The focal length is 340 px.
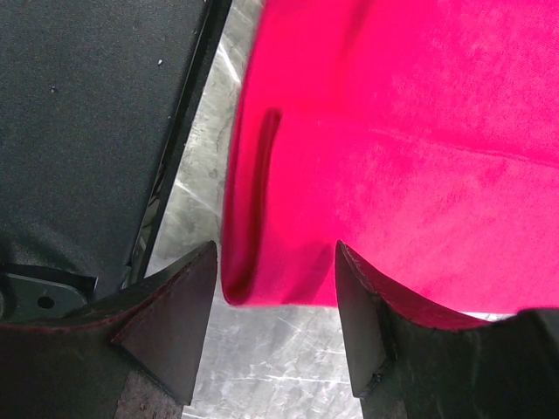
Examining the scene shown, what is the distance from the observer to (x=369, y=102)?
0.14m

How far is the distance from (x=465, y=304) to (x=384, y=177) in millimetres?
100

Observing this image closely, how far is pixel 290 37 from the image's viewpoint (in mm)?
123

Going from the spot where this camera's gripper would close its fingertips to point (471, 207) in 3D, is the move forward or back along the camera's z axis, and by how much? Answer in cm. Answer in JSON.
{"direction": "forward", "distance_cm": 2.0}

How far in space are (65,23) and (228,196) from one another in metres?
0.08

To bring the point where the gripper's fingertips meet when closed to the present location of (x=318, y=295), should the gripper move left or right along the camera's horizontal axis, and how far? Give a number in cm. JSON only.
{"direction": "right", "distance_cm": 2.1}

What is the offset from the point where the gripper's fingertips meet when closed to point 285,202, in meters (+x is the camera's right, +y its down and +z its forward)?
(0.005, -0.021, -0.004)

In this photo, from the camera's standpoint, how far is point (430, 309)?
78 mm

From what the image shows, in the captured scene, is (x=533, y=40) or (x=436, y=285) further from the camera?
(x=436, y=285)

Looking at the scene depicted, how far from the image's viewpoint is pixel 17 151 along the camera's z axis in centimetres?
12.0

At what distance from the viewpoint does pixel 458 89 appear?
0.14m

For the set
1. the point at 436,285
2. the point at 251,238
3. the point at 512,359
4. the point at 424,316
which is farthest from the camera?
the point at 436,285

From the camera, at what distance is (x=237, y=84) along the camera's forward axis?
12.7 cm

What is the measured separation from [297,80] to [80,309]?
0.334 feet

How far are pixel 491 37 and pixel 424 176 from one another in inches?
2.42

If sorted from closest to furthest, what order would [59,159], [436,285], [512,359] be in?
[512,359] < [59,159] < [436,285]

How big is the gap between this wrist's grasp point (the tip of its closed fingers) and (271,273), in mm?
13

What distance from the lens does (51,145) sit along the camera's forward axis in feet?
0.40

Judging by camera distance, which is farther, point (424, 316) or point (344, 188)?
point (344, 188)

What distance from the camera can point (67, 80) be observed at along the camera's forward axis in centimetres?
11.4

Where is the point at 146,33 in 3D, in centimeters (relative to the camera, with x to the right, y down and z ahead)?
(-4.7, -5.8, 11.4)

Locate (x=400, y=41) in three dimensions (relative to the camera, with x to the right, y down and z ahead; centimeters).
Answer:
(4.4, -6.4, 13.1)

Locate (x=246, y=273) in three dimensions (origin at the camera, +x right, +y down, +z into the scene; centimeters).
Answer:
(-1.8, 3.0, 15.5)

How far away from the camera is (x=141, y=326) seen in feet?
0.24

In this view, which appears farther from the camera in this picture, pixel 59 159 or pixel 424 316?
pixel 59 159

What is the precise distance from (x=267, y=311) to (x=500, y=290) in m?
0.14
